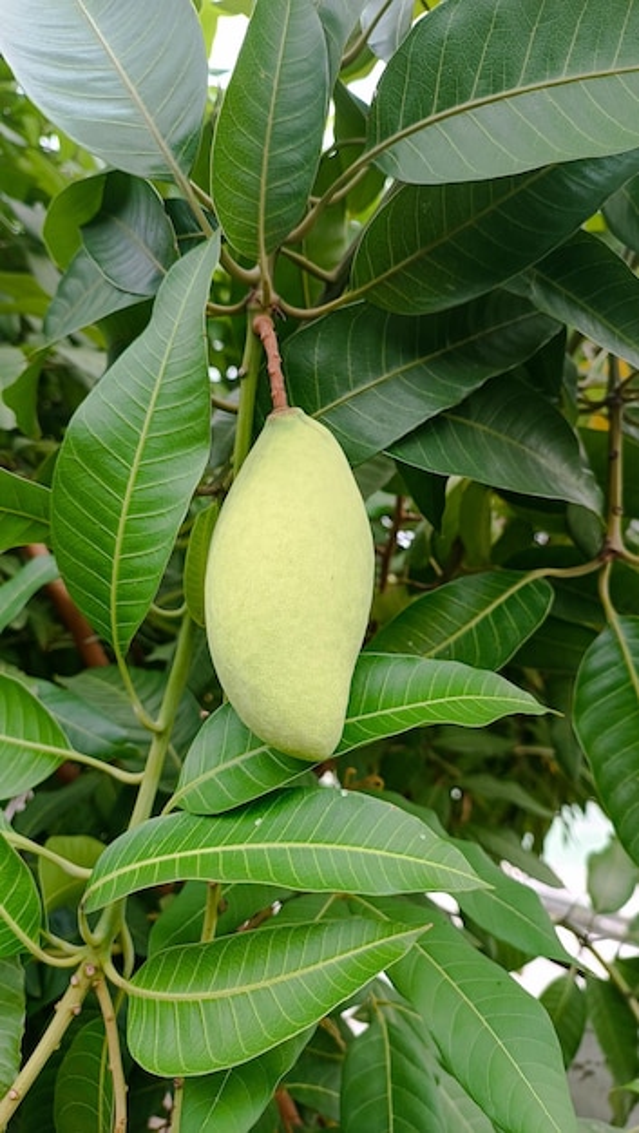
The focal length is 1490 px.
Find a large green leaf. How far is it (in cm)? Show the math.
Position in the image: (136, 460)
Edge pixels: (96, 630), (212, 239)
Apparent span = sqrt((212 - 96)**2 + (630 - 239)**2) = 408 px
True span ~ 15.2 cm
Distance from the camera = focal length * true span / apparent span = 1490 * 15.2 / 408 = 55.5 cm
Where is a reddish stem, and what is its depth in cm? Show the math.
Position in the image: (272, 359)
Edge pixels: (261, 315), (283, 408)
Apparent span = sqrt((283 - 261)**2 + (408 - 315)**2) = 96 px
True span ~ 3.7 cm
Distance from the camera = focal length * true span / apparent span = 1490 * 3.7 / 96 = 57.4 cm
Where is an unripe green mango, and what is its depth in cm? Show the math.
Position in the image: (292, 587)
Edge pixels: (288, 750), (295, 409)
Apparent span = sqrt((295 - 288)**2 + (750 - 409)**2) = 341 px
True span ~ 11.5 cm
Distance from the camera = focal length * true span / apparent span = 1490 * 11.5 / 341 = 50.2 cm
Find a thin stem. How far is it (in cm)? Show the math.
Position in the image: (113, 1056)
Edge pixels: (100, 974), (123, 1132)
Apparent span = sqrt((123 - 100)**2 + (1132 - 974)**2) = 160 px
True span ~ 5.9 cm
Distance from the camera = focal length * true span / apparent span = 1490 * 5.9 / 160 = 54.9 cm
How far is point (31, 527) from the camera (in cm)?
63.0
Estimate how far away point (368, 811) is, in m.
0.517
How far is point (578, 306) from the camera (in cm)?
64.7
